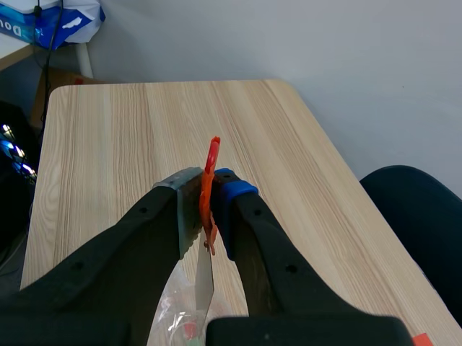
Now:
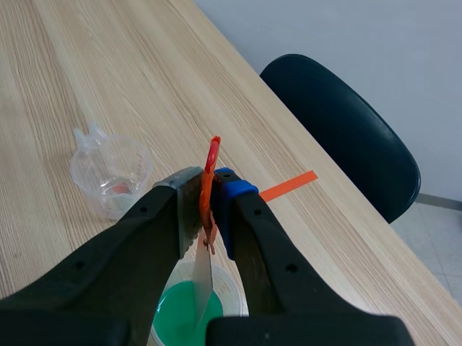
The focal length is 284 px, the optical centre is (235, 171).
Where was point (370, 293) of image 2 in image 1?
out of view
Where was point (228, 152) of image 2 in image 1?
hidden
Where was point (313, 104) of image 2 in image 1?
[430, 232]
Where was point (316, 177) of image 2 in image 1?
[433, 345]
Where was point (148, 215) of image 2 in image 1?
on the gripper
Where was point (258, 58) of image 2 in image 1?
[354, 145]
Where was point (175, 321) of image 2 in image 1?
out of view
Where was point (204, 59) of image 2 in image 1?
[300, 158]
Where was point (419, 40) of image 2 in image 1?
out of view
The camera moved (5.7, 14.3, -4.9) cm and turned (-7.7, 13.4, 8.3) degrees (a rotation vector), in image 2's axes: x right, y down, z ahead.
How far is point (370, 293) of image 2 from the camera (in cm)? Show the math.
Match in image 1: out of view, so can't triangulate
Depth ≈ 43.1 cm
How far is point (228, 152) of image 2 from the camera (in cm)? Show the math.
Match in image 1: hidden, so can't triangulate
Depth ≈ 51.9 cm
